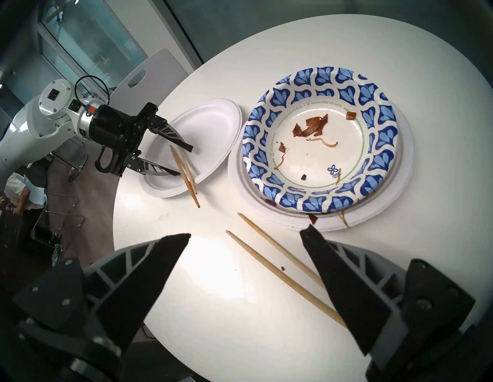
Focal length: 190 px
the blue-patterned plate at x=314, y=92 broader than 110 millimeters
Return a boolean. true
Not the pixel distance, the real one: how far is the blue-patterned plate at x=314, y=92 from the white plate at x=209, y=126? Reply in plain English. I get 237 millimeters.
Figure out whether the blue-patterned plate at x=314, y=92 or the white plate at x=209, y=126 is nearer the camera. Reply in plain English. The blue-patterned plate is in front.
